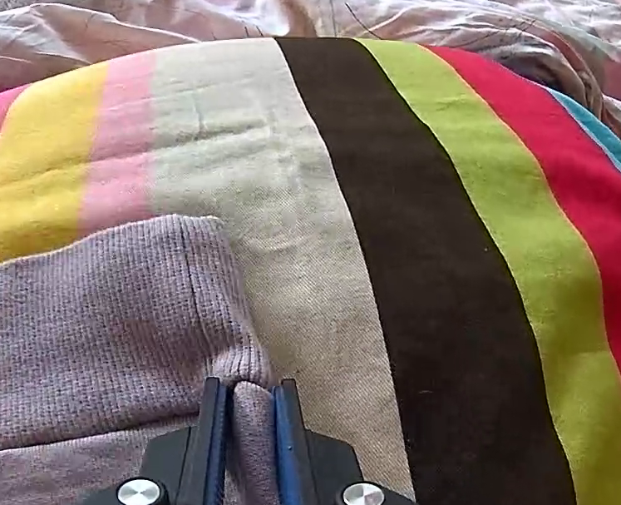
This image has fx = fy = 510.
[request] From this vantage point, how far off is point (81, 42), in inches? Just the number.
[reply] 16.2
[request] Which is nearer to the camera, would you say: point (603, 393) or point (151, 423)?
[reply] point (151, 423)
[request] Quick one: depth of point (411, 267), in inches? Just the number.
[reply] 6.0
